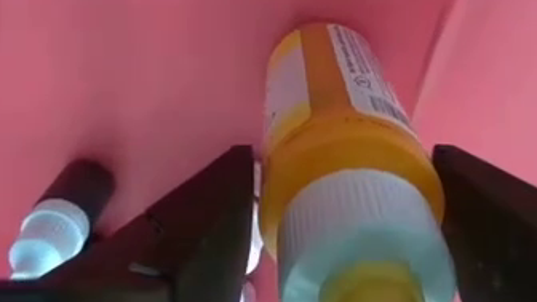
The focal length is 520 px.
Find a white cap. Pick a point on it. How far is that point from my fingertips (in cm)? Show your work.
Where the fingertips would meet: at (356, 178), depth ≈ 10.9 cm
White cap: at (358, 218), depth ≈ 7.6 cm
Forward = object depth - fingertip depth = 7.6 - 10.9 = -3.3 cm
Right of the fingertips ≈ -0.3 cm
Down from the fingertips ≈ 0.0 cm
Total distance = √(forward² + right² + down²) = √((-3.3)² + (-0.3)² + 0.0²) = 3.3 cm
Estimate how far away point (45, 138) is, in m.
0.173
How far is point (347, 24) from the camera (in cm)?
16.3
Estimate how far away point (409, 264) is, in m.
0.076
